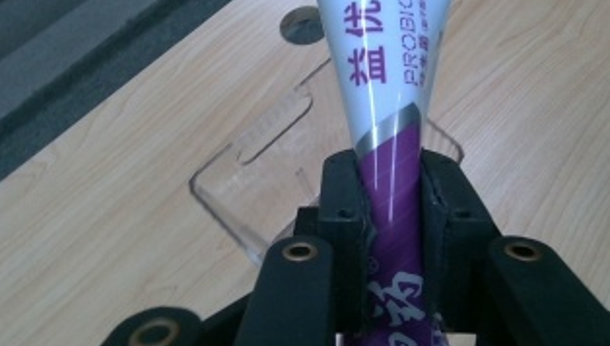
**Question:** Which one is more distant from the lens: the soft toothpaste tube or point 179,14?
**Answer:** Point 179,14, it's more distant.

